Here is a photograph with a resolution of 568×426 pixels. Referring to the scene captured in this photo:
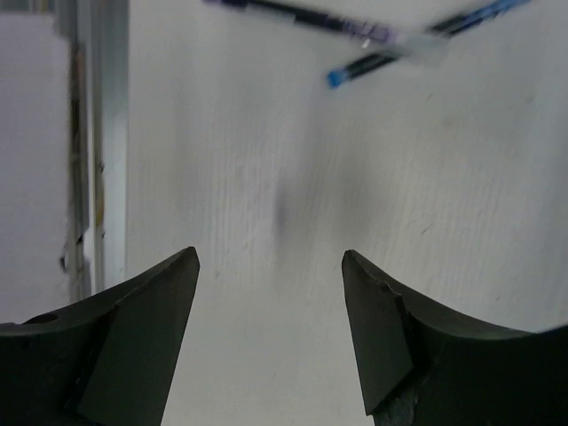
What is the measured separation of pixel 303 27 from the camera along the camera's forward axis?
0.669ft

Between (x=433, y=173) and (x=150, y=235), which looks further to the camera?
(x=150, y=235)

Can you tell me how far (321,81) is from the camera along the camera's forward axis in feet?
0.683

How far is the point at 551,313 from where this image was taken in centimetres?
21.5

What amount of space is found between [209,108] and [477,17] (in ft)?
0.524

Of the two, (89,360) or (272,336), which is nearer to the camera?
(89,360)

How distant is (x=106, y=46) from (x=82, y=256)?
149 mm

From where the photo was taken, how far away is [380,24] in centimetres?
19.8

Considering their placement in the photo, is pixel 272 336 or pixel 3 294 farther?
pixel 3 294

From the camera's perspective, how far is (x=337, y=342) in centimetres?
23.9

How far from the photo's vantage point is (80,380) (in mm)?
64

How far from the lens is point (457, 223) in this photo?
21.3cm

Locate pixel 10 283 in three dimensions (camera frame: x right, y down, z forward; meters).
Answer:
(-0.212, 0.050, 0.265)

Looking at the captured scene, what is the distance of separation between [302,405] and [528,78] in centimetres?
25.5

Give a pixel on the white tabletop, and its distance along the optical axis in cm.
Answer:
(266, 160), 22.2 cm

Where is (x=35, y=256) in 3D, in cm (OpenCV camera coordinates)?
(-18.6, 2.9, 25.7)

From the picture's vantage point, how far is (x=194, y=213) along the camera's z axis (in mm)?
236

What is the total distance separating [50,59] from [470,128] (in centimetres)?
27.2
